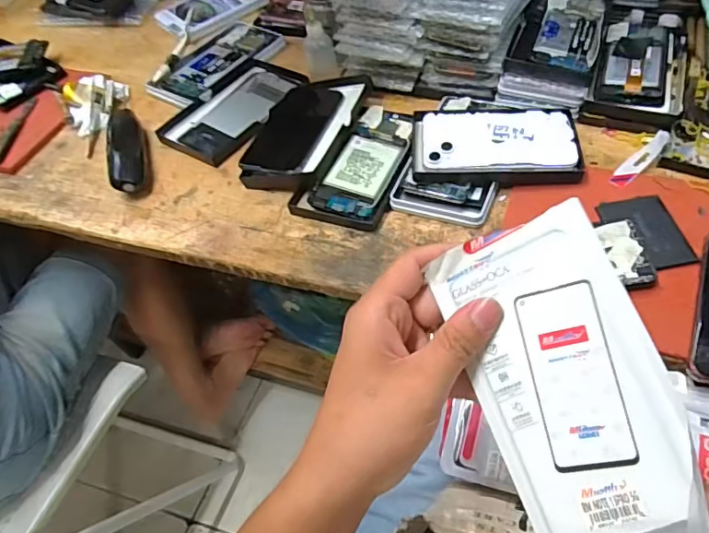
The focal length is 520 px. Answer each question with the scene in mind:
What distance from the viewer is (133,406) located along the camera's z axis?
3.995ft

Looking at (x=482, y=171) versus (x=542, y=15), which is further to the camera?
(x=542, y=15)

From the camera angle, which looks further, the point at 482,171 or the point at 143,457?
the point at 143,457

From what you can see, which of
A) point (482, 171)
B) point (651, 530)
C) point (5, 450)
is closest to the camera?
point (651, 530)

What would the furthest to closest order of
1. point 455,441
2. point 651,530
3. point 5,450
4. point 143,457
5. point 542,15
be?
point 143,457
point 5,450
point 542,15
point 455,441
point 651,530

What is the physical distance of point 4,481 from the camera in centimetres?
69.1

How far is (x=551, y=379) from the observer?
0.855 feet

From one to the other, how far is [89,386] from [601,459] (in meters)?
0.78

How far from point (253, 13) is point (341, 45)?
23.3 centimetres

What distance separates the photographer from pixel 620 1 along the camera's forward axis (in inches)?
24.11

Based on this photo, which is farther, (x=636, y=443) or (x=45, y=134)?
(x=45, y=134)

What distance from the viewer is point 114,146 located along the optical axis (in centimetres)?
62.5

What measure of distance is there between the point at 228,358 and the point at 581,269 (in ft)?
2.97

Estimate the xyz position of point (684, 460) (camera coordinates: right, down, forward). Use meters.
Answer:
(0.151, 0.089, 0.223)

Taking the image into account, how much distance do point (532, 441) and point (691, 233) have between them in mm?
309

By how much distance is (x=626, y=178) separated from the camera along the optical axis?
1.627ft

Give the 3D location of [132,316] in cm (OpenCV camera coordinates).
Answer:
(-34.2, 7.8, 87.5)

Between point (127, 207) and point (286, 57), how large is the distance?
0.29 meters

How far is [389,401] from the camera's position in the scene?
0.836 ft

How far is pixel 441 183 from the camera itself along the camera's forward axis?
525 millimetres

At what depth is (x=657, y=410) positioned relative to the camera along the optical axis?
0.23 metres

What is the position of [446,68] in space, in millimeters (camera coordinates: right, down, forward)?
(109, -230, 600)

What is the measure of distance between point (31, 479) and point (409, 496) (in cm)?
54.1
